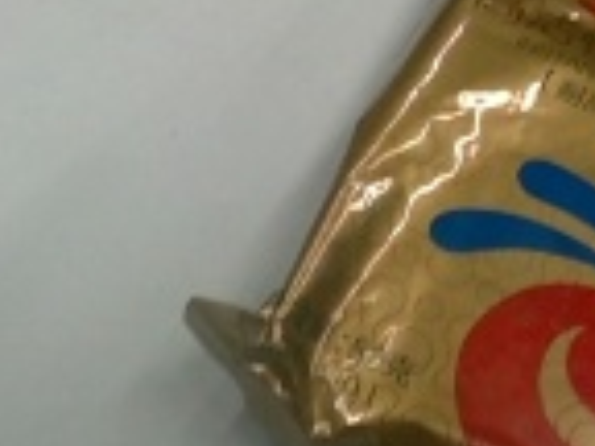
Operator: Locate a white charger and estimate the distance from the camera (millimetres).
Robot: This image doesn't seem to have a white charger in it.
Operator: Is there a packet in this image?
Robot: yes
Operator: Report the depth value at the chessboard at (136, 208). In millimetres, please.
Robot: I can't spot any chessboard.
